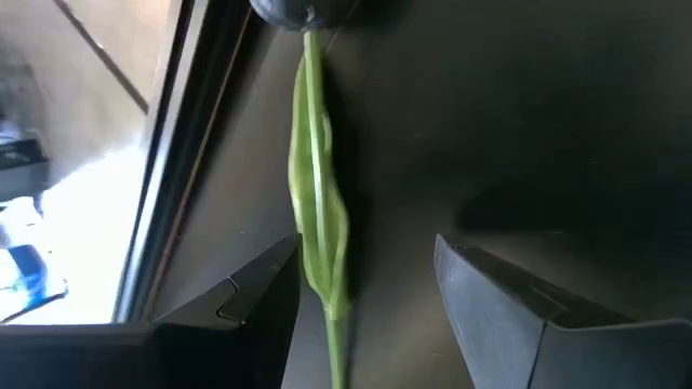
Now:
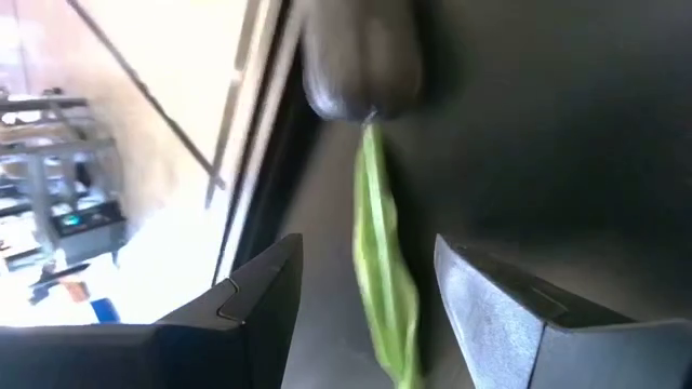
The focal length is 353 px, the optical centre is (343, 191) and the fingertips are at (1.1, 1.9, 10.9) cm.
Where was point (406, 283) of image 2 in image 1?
[337, 203]
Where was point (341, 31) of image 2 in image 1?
out of view
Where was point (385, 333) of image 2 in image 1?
[316, 257]
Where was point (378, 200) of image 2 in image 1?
[314, 117]
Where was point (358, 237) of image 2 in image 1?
[293, 158]
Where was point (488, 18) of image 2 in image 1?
out of view
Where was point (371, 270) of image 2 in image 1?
[305, 195]
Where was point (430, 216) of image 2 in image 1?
[371, 149]
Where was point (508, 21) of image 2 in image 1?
out of view
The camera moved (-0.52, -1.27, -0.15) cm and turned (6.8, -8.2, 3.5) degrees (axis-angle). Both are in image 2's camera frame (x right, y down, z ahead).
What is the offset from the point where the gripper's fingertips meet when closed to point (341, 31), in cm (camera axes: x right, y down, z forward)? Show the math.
Match in image 1: out of view, so can't triangulate
Estimated depth ≈ 10.0 cm
Right of the camera = (x - centre x) × depth / focal length = (341 - 343) × 10.0 / 353 = -0.1 cm
Down from the camera = (y - centre y) × depth / focal length = (31 - 191) × 10.0 / 353 = -4.5 cm
Offset = (right, down, depth) - fingertips = (-0.1, -4.5, 10.0) - (1.1, 1.9, 10.9) = (-1.2, -6.4, -0.9) cm
Between the fingers? no
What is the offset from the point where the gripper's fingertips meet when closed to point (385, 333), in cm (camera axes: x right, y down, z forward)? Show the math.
Match in image 1: (316, 257)
Lens distortion: small
Corrected for the turn = (316, 257) rotated by (-6.8, 8.2, -3.5) degrees = (372, 302)
Parallax in y = 302 - 333 = -31 px
Pixels from centre = 302 - 191 = 111 px
Depth = (focal length × move down - pixels from centre × move ahead) / parallax = (353 × (-1.27) - 111 × (-0.15)) / (-31) = (-448.31 - (-16.65)) / (-31) = -431.66 / (-31) = 13.9 cm
Right of the camera = (x - centre x) × depth / focal length = (385 - 343) × 13.9 / 353 = 1.7 cm
Down from the camera = (y - centre y) × depth / focal length = (333 - 191) × 13.9 / 353 = 5.6 cm
Offset = (right, down, depth) - fingertips = (1.7, 5.6, 13.9) - (1.1, 1.9, 10.9) = (0.6, 3.7, 3.0) cm
Between the fingers? no
